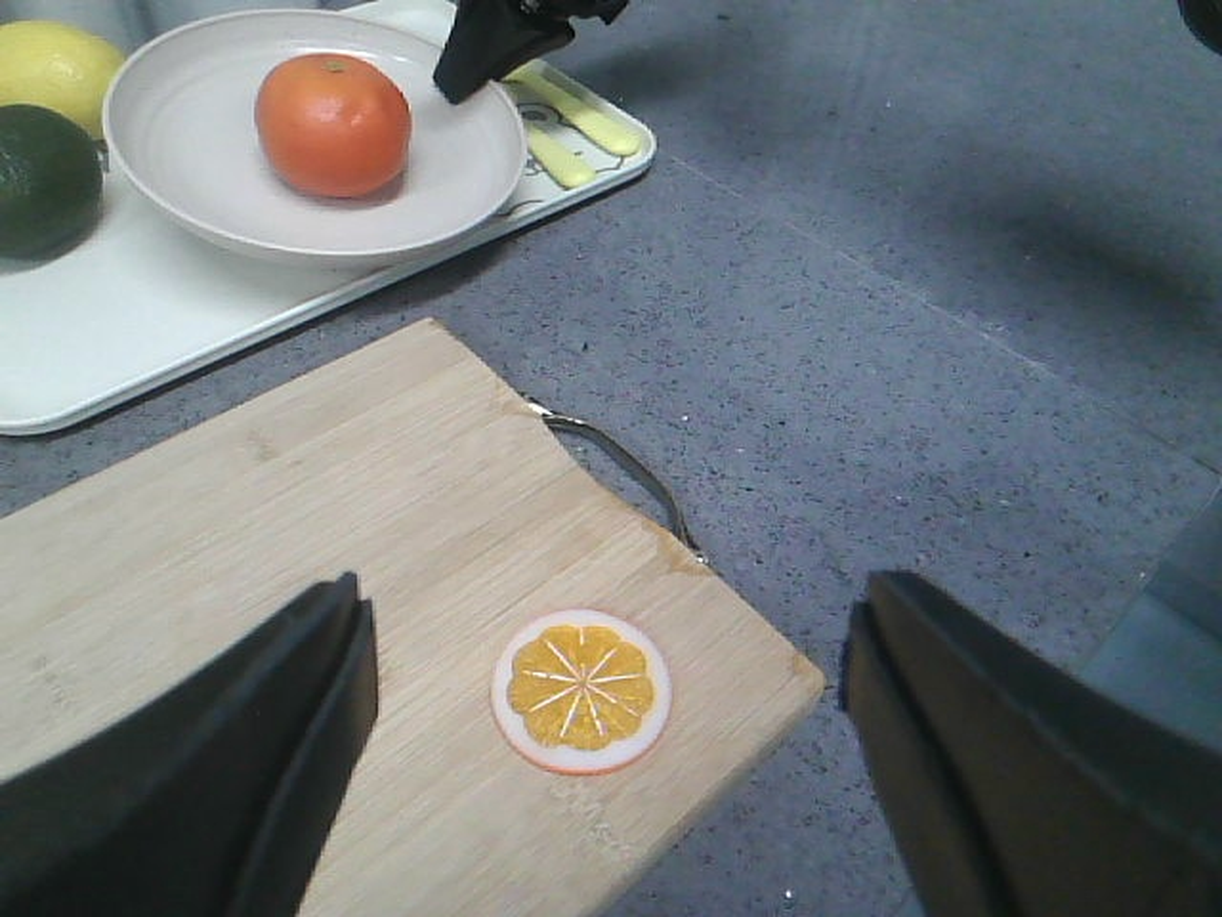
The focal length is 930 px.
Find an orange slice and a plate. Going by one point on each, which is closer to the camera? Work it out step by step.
Orange slice: pixel (579, 679), depth: about 30.9 cm
Plate: pixel (180, 100), depth: about 50.6 cm
Comparison: 30.9 < 50.6
Closer: orange slice
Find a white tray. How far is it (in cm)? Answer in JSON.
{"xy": [146, 304], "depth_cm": 45.0}
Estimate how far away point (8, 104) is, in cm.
48.8
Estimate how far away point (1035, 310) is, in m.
0.48
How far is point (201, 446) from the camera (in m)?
0.37
